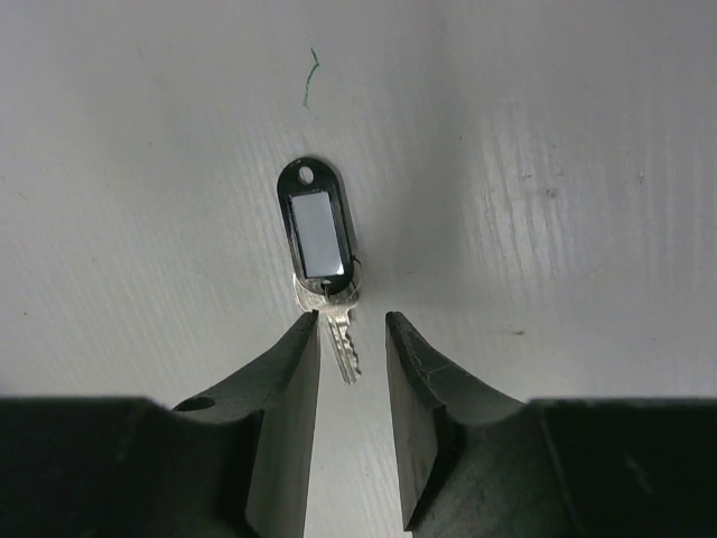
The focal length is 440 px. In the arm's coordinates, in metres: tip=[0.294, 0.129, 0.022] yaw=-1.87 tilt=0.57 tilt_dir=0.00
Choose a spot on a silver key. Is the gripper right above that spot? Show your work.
Silver key: at (334, 307)
Where the gripper would land: (360, 303)
Error right in the picture ≈ -0.010 m
Error up in the picture ≈ -0.003 m
Picture right, in the arm's axes = (cos(yaw), sin(yaw)) = (cos(-1.87), sin(-1.87)) = (-0.295, -0.956)
Picture up, in the arm's axes = (-sin(yaw), cos(yaw)) = (0.956, -0.295)
Move = error right * picture right + error up * picture up = -0.010 * (-0.295, -0.956) + (-0.003) * (0.956, -0.295) = (0.000, 0.010) m
Goal = tip + move = (0.294, 0.129) + (0.000, 0.010) = (0.294, 0.139) m
Distance to move = sqrt(0.000^2 + 0.010^2) = 0.010 m
Lined up (within 0.02 m)? 0.010 < 0.02, so yes
